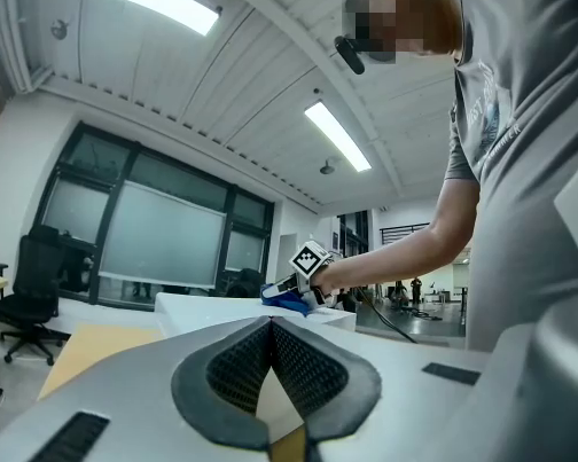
1. Tell me how far into the scene the cloth at (286, 304) sits, measured from the camera.
0.46 meters.
2. i need the depth for the surface at (325, 155)
2.73 meters.
3. Could you figure out which of the surface at (145, 253) and the surface at (397, 185) is farther away?
The surface at (397, 185).
4. What distance is the surface at (279, 178) from the camera at?
3.55 meters.
5. For my depth test, please say which of the surface at (299, 195) and the surface at (177, 116) is the farther object.
The surface at (299, 195).
6. Compute the depth of the surface at (157, 172) in camera coordinates.
2.29 meters.
